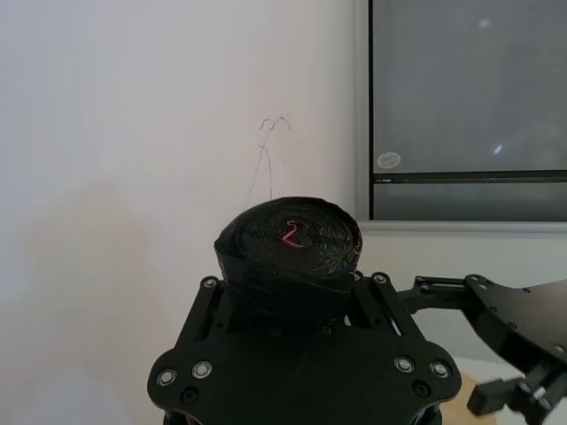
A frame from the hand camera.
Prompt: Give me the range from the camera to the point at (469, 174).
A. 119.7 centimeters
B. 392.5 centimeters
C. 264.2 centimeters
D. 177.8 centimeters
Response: A.

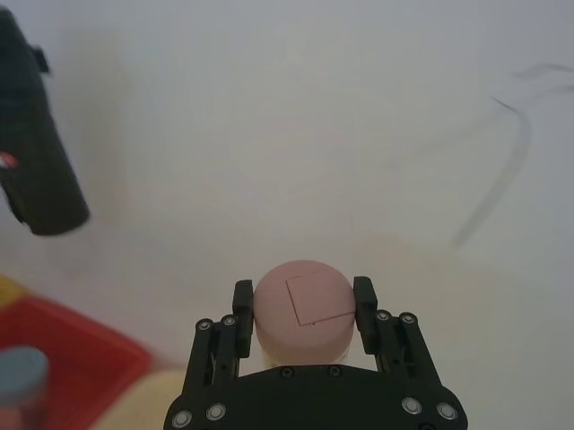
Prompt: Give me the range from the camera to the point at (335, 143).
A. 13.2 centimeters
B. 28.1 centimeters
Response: B.

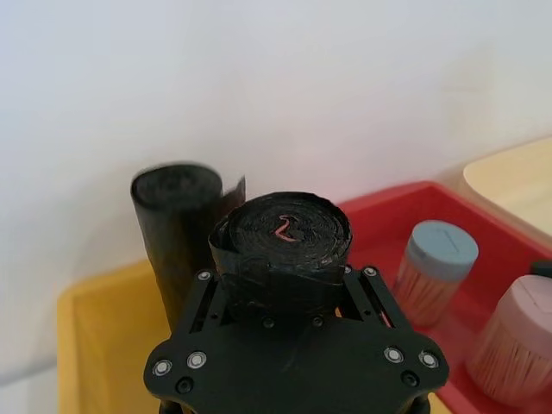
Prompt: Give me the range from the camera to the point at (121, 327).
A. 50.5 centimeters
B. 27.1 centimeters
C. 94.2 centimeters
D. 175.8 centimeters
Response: B.

